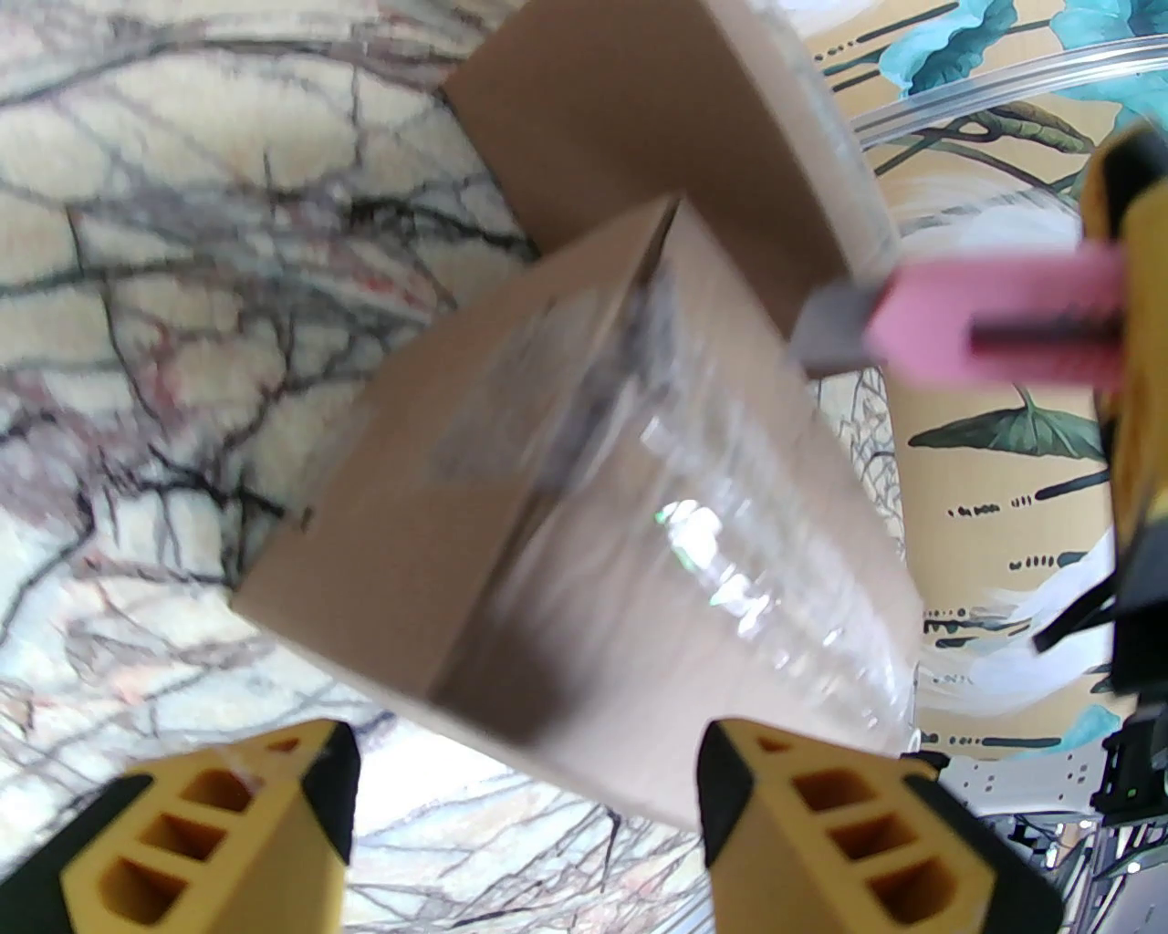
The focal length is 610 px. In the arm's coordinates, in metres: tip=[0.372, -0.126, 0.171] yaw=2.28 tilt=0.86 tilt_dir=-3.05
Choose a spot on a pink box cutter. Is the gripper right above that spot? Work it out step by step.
Pink box cutter: at (994, 320)
Going straight down, the gripper lands at: (498, 728)
Gap right in the picture ≈ 0.033 m
Gap up in the picture ≈ 0.056 m
Picture right, in the arm's axes = (cos(yaw), sin(yaw)) = (cos(2.28), sin(2.28)) = (-0.651, 0.759)
Picture up, in the arm's axes = (-sin(yaw), cos(yaw)) = (-0.759, -0.651)
Move = gap right × picture right + gap up × picture up = 0.033 × (-0.651, 0.759) + 0.056 × (-0.759, -0.651) = (-0.064, -0.011) m
New position = tip + move = (0.372, -0.126) + (-0.064, -0.011) = (0.308, -0.137) m
Length of the move = √((-0.064)² + (-0.011)²) = 0.065 m
Lined up (within 0.02 m)? 0.065 ≥ 0.02, so no
